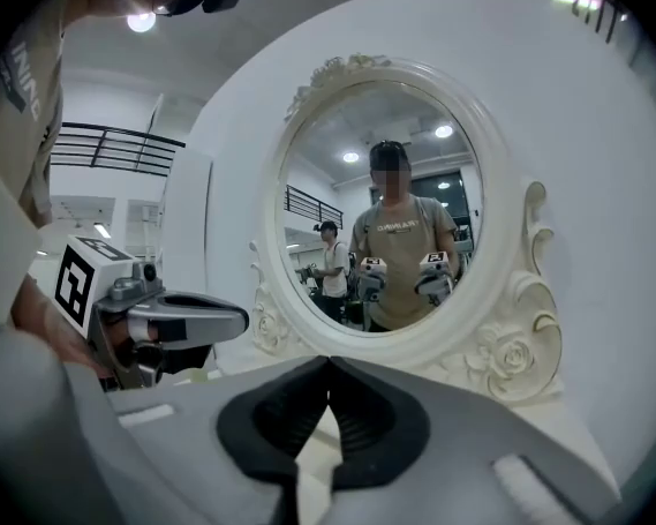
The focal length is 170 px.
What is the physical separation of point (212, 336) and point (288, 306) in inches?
10.42

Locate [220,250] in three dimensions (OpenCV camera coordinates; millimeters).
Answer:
(-512, -58, 761)

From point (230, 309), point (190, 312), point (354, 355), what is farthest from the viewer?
point (354, 355)

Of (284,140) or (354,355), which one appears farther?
(284,140)

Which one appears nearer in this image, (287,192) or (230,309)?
(230,309)

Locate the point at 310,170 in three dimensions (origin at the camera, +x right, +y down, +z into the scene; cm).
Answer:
(-4.4, -23.7, 41.9)

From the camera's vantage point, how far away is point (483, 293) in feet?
0.594

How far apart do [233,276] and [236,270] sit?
1.68 inches

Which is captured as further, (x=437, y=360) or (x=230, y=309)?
(x=437, y=360)

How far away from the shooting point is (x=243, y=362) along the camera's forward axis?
15.75 inches

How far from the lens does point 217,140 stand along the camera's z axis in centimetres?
96.7

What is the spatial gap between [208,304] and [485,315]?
13.21 inches

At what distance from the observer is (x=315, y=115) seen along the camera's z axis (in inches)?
15.78

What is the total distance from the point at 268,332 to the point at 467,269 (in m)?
0.459

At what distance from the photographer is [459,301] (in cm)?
19.9

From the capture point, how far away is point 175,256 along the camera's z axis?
0.776m

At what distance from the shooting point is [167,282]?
728 millimetres

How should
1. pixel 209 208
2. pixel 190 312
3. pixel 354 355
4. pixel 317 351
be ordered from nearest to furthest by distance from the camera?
pixel 190 312
pixel 354 355
pixel 317 351
pixel 209 208

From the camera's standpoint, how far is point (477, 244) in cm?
20.0

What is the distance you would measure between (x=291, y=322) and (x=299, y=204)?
11.47 inches

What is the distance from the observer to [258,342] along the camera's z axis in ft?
1.517

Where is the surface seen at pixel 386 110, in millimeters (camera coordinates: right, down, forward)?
(126, -332, 301)

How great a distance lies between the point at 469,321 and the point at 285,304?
357mm
